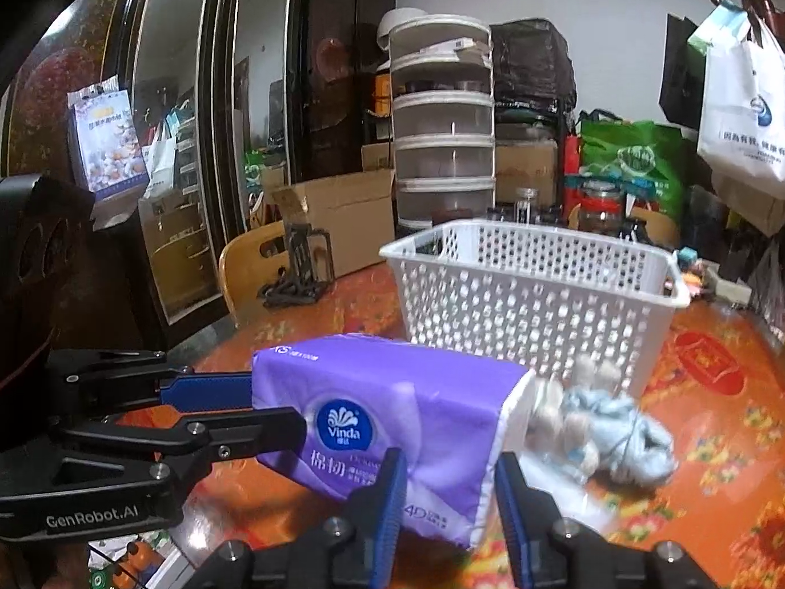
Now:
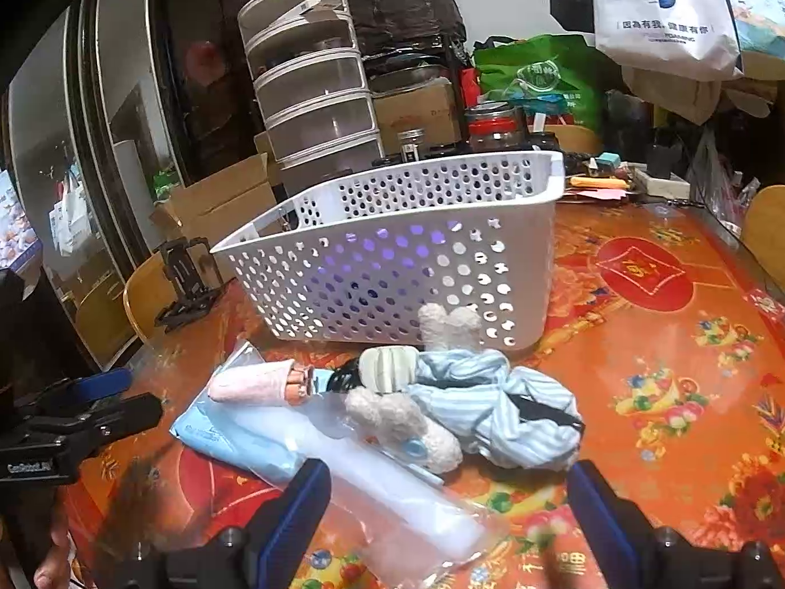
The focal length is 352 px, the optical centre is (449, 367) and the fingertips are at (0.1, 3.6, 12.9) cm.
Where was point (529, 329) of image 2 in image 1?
[637, 390]
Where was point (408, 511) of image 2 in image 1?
[564, 499]
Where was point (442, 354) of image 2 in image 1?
[590, 393]
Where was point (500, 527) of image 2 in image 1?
[617, 521]
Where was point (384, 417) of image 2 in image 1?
[568, 428]
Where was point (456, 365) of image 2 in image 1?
[605, 402]
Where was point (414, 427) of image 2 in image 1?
[585, 439]
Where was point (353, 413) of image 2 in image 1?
[541, 421]
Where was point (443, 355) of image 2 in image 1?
[592, 394]
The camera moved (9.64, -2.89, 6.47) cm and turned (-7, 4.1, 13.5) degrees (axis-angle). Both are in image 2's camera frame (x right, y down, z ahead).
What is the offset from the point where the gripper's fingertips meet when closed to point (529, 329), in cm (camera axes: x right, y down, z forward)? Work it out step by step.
Match in image 1: (637, 390)
Lens distortion: too large to triangulate
Depth by eye ~ 24.3 cm
Right of the camera ~ 5.7 cm
Down from the camera ~ -2.7 cm
Offset = (right, down, depth) - fingertips = (5.7, -2.7, 24.3) - (0.1, 3.6, 12.9) = (5.6, -6.3, 11.4) cm
Between the fingers? no
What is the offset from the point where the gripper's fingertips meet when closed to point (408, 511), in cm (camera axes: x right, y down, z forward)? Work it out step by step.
Match in image 1: (564, 499)
Lens distortion: too large to triangulate
Depth by eye ~ 16.7 cm
Right of the camera ~ -2.0 cm
Down from the camera ~ 7.3 cm
Offset = (right, down, depth) - fingertips = (-2.0, 7.3, 16.7) - (0.1, 3.6, 12.9) = (-2.1, 3.7, 3.8) cm
Between the fingers? no
